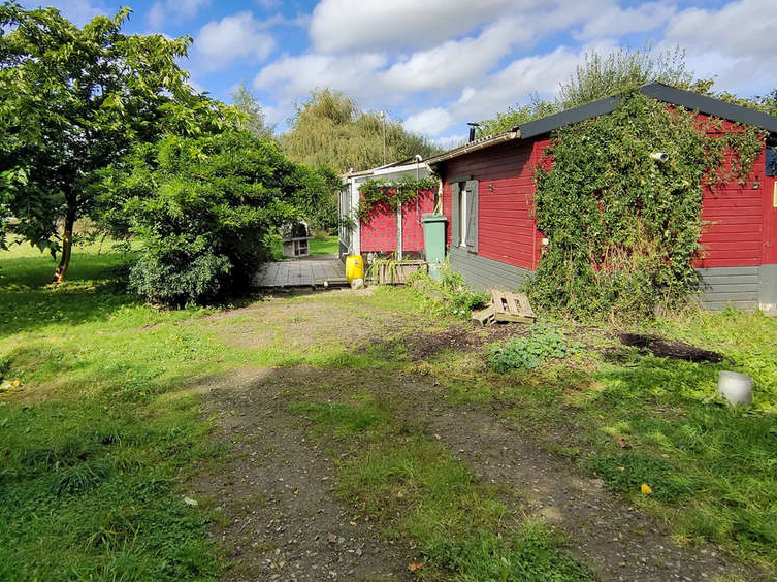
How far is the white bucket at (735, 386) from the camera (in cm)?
405.5
